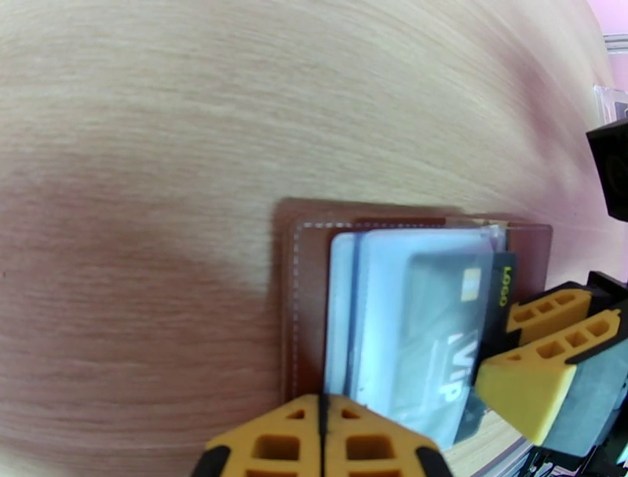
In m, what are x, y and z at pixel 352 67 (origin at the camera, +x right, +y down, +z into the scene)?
(0.010, -0.053, 0.087)

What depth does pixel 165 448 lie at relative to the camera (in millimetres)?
73

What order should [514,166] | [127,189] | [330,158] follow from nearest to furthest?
[127,189] < [330,158] < [514,166]

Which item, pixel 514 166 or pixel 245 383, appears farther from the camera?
pixel 514 166

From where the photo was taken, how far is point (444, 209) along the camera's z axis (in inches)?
4.39

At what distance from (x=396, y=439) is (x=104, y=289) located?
0.076m

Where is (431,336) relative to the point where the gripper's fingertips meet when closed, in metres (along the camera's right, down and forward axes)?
(0.034, -0.019, 0.009)

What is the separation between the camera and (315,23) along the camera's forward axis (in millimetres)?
79

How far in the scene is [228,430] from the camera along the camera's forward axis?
8.2cm

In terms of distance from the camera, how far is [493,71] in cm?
12.2

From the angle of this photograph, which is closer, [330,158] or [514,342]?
[330,158]

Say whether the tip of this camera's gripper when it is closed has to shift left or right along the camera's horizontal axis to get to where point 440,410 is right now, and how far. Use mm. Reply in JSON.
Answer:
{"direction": "right", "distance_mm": 44}

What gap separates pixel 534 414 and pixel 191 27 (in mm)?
158

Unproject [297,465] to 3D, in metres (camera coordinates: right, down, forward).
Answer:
(-0.004, 0.046, 0.057)

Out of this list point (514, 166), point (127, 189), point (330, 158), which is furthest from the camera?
point (514, 166)

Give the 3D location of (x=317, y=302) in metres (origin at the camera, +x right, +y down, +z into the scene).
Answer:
(0.000, 0.015, 0.086)

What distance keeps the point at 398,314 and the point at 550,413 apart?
0.225 feet

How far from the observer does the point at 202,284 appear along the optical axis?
75 millimetres

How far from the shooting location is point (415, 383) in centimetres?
9.9

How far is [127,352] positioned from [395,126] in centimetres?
10.0

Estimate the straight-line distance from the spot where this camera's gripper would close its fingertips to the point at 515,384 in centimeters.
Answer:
6.7

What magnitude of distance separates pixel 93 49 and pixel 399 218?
0.324 ft

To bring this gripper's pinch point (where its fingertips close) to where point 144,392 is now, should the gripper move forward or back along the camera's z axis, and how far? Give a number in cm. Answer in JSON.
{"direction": "back", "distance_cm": 2.0}

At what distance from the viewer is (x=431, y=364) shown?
10.1cm

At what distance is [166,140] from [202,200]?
17 mm

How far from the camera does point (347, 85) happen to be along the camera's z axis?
3.43 inches
